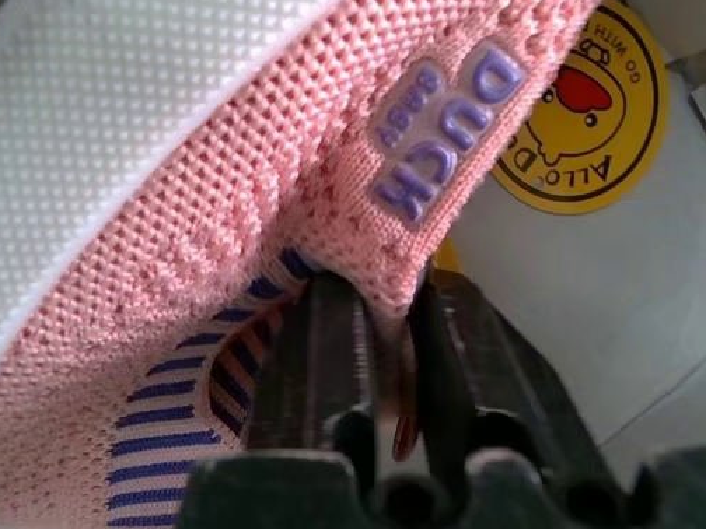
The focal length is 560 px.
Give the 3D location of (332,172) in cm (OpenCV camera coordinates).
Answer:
(-0.3, -1.2, 7.3)

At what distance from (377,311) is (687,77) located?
108 millimetres

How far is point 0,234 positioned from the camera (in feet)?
0.20

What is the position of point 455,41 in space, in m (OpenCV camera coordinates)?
(0.013, -0.028, 0.069)

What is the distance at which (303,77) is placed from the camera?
0.06 meters

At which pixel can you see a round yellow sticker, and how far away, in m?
(586, 121), 0.128 m

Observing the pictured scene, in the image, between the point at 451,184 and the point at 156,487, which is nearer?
the point at 451,184

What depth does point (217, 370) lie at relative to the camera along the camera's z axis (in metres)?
0.10

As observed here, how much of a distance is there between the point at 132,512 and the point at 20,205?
0.07 metres

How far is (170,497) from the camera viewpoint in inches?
3.87

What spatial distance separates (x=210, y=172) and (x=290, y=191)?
12mm

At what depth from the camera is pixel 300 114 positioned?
6.6 centimetres

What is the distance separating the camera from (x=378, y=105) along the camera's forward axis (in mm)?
71

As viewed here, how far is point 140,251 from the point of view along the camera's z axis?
0.07 meters

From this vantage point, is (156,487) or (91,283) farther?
(156,487)

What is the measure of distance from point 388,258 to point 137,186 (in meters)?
0.03

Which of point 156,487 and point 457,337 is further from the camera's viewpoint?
point 156,487

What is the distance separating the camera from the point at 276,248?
79mm
